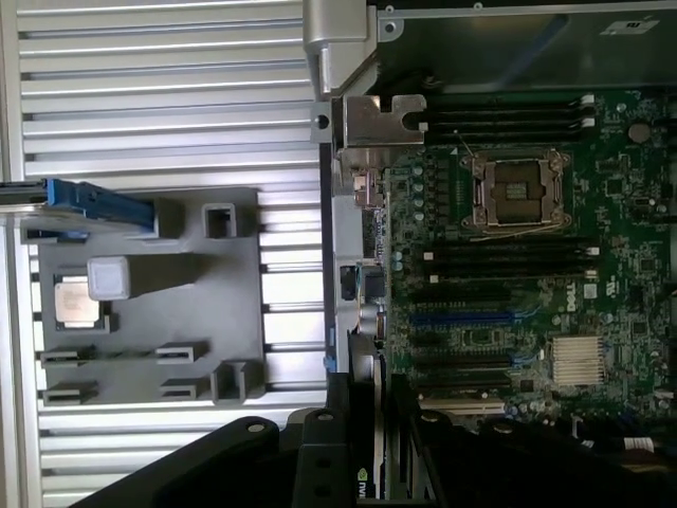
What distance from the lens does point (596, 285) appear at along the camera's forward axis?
1.263 ft

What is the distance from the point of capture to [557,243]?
0.381m

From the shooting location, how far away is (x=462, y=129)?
381mm

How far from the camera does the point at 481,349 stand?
1.272 feet

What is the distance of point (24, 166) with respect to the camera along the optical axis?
0.412m

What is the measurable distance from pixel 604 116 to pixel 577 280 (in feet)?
0.501

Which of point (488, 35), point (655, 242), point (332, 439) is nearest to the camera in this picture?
point (332, 439)

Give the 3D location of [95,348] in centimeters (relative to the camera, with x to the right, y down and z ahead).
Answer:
(-23.9, 8.9, 40.7)

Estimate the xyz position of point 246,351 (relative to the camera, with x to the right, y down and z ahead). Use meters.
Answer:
(-0.090, 0.091, 0.409)

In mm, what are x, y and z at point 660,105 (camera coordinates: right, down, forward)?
(295, -140, 379)

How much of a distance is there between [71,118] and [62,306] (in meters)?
0.186

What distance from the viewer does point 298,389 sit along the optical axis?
1.354 feet

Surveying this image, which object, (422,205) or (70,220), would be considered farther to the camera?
(422,205)

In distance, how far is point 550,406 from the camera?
1.273 feet

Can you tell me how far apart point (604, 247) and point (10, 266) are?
57.7cm

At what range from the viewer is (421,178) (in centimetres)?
38.2

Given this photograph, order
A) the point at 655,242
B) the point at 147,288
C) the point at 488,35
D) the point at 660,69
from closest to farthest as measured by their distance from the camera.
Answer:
the point at 488,35 → the point at 147,288 → the point at 660,69 → the point at 655,242

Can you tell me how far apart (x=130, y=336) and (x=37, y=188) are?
19.3cm

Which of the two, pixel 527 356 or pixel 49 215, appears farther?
pixel 527 356

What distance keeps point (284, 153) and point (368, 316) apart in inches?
10.65

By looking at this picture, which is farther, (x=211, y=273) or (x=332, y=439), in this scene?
(x=211, y=273)

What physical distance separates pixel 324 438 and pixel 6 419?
475 mm

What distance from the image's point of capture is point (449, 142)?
381mm
